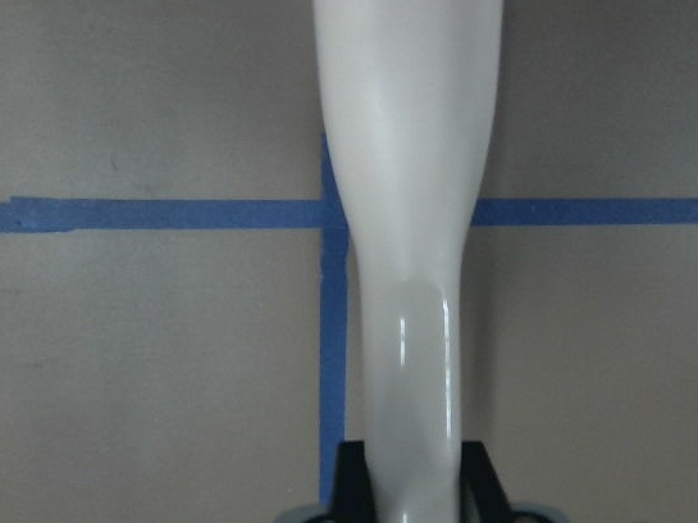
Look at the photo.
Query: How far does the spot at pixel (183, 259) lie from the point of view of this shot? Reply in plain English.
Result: The scene depth at the spot at pixel (183, 259) is 201 millimeters.
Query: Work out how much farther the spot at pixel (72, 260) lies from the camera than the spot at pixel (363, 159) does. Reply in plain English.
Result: The camera's distance to the spot at pixel (72, 260) is greater than its distance to the spot at pixel (363, 159) by 61 millimeters.
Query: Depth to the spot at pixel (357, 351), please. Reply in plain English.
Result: The distance between the lens and the spot at pixel (357, 351) is 220 millimeters.
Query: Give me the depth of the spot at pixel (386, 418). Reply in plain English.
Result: From where the picture was taken, the spot at pixel (386, 418) is about 138 millimeters away.
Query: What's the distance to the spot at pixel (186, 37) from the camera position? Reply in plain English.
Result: The z-distance from the camera to the spot at pixel (186, 37) is 179 millimeters.
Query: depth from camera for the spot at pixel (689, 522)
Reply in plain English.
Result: The depth of the spot at pixel (689, 522) is 270 millimeters.
